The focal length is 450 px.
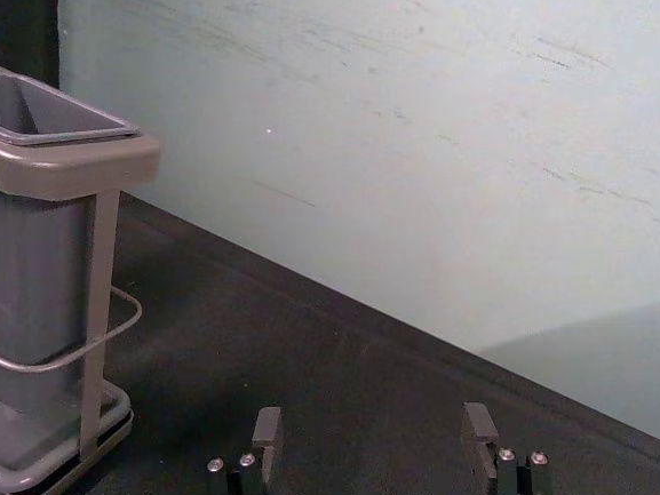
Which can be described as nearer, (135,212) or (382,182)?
(135,212)

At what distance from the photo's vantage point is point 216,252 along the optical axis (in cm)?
42.2

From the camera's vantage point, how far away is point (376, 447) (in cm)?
28.9

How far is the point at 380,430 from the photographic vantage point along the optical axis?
11.88 inches

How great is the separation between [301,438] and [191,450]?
0.066m

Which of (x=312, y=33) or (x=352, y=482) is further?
(x=312, y=33)

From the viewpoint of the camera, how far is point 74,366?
0.193m

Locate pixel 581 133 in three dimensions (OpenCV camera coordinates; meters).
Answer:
(0.334, -0.152, 0.587)

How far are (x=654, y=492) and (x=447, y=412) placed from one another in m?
0.172

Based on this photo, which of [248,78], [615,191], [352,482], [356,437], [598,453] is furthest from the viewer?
[248,78]

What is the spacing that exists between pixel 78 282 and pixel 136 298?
17.5 centimetres

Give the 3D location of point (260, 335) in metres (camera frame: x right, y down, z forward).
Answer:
(-0.053, 0.067, 0.344)

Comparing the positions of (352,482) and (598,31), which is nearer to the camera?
(352,482)

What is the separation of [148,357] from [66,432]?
83mm

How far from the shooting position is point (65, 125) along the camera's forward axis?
183 millimetres

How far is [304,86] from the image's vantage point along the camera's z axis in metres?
0.678

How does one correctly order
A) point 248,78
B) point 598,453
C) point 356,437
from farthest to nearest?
1. point 248,78
2. point 598,453
3. point 356,437

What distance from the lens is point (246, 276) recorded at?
1.326 ft

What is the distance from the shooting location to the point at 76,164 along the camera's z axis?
0.458 feet

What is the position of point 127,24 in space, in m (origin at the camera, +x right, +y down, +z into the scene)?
(-0.327, -0.361, 0.737)

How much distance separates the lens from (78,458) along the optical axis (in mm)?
215

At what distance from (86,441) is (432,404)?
23.2 centimetres

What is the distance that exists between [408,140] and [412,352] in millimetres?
373
